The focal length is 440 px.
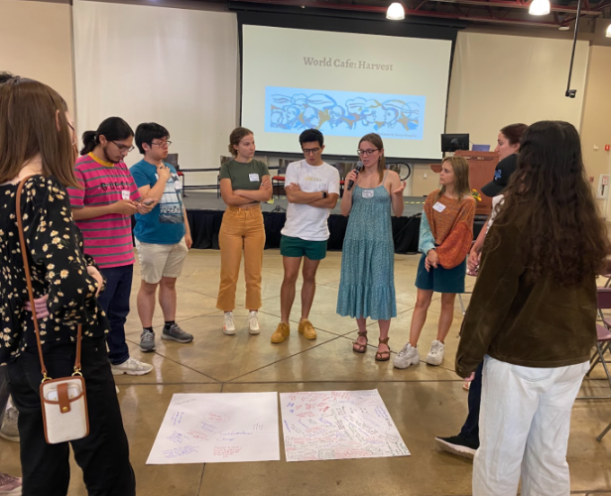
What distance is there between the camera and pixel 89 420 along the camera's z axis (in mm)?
1236

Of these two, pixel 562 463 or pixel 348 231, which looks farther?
pixel 348 231

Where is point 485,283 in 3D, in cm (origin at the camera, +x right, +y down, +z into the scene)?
(54, 10, 131)

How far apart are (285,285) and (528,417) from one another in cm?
210

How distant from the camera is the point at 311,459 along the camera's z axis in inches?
76.3

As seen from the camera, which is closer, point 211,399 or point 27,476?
point 27,476

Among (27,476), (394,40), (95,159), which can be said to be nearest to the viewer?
(27,476)

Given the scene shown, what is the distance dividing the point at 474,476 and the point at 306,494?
67cm

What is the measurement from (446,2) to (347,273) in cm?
875

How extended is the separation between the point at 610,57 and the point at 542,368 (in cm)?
1160

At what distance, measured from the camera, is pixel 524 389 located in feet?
4.32

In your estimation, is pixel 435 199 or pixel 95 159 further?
pixel 435 199

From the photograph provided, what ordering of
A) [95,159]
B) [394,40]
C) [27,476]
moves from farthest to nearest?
[394,40] > [95,159] > [27,476]

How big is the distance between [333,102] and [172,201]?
7.20 metres

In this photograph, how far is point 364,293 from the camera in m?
2.90

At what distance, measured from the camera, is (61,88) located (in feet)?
29.1

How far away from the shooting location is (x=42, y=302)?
113cm

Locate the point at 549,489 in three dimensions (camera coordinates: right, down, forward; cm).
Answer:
(75, 75, 136)

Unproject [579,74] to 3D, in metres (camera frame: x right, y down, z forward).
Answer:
(6.23, -3.93, 9.98)

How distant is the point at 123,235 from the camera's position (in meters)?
2.38

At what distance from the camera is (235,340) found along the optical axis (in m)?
3.29

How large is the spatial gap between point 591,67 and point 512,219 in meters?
11.2

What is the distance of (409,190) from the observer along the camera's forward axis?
1010 centimetres
